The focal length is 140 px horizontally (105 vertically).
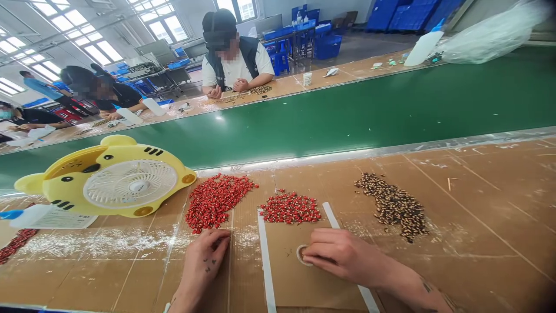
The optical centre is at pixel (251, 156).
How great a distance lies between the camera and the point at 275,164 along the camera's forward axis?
471 millimetres

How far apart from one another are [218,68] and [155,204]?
3.964 feet

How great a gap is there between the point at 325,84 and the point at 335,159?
2.316 ft

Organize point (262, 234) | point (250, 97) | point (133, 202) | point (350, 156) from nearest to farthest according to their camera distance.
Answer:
point (262, 234)
point (133, 202)
point (350, 156)
point (250, 97)

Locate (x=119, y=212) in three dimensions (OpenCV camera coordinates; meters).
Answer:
(-0.360, 0.204, 0.370)

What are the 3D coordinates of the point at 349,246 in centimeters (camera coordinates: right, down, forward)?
(14.6, 18.0, 20.3)

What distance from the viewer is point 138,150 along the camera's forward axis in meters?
0.324

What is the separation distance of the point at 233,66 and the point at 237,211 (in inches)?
49.72

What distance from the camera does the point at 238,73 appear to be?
1.057 meters

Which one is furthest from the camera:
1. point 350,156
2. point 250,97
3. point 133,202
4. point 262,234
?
point 250,97

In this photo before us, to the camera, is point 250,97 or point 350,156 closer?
point 350,156

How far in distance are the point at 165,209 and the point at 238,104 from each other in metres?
0.819

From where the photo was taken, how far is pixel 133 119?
3.366 ft

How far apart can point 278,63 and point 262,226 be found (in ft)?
12.560

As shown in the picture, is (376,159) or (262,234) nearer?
(262,234)

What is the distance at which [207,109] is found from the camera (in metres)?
0.958

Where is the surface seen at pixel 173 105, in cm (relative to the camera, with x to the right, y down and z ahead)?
(-66.9, -56.3, 116.7)

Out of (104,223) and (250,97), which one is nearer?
(104,223)

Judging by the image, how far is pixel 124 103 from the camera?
53.87 inches

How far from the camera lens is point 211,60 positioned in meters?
0.953

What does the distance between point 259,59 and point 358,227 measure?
4.279 ft

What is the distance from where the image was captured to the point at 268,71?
1.044 m

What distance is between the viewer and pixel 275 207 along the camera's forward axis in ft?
1.175
